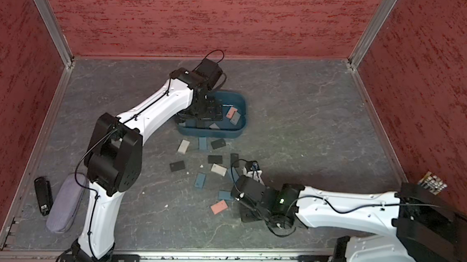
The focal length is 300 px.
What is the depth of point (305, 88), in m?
1.145
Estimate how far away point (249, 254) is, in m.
0.785
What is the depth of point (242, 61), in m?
1.235
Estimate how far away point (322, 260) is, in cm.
76.8
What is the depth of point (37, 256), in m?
0.788
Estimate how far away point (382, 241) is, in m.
0.562
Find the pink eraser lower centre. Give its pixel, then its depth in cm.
(220, 206), 85.6 cm
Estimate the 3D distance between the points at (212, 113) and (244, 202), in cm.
25.7
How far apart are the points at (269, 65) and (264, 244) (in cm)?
66.6
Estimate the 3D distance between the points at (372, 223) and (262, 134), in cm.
54.3
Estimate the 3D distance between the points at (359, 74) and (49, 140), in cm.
122.0
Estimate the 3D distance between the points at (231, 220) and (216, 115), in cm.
29.5
